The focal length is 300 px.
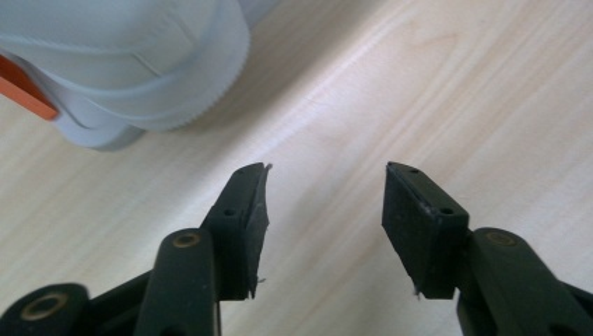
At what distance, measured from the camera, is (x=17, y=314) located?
0.171ft

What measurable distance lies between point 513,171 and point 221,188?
0.147 m

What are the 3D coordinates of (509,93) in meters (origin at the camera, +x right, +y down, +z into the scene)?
(0.108, -0.038, 0.153)

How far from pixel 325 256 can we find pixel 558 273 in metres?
0.110

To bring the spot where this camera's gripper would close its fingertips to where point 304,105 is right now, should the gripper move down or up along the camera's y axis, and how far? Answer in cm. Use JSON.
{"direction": "up", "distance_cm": 4.0}

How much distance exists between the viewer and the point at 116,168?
0.164 m

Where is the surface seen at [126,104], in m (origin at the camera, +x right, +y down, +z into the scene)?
(-0.070, -0.026, 0.123)

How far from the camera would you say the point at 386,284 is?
0.148 metres

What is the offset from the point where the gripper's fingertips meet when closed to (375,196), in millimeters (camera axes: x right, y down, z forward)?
(30, 7, 39)

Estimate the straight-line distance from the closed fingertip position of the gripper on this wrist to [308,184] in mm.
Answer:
43

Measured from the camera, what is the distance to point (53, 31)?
0.089m

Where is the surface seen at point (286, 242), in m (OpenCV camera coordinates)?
(-0.005, 0.038, 0.154)

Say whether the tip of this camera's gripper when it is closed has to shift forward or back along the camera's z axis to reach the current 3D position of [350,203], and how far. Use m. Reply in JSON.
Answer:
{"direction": "forward", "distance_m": 0.040}

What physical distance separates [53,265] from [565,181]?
0.264m

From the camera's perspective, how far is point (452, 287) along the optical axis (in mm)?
76

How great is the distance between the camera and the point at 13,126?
171mm

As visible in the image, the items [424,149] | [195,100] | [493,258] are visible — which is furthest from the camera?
[424,149]

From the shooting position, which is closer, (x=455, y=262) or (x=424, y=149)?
(x=455, y=262)

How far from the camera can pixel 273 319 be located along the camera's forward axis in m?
0.150

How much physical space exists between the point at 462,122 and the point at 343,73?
65 mm

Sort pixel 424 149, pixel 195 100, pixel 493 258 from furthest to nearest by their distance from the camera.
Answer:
pixel 424 149, pixel 195 100, pixel 493 258

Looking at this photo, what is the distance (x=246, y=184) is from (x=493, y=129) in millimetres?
131

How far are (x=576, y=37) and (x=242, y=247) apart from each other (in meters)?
0.195

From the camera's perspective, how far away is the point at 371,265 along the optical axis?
0.149 meters

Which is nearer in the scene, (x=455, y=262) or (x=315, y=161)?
(x=455, y=262)

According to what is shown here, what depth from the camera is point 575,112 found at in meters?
0.149
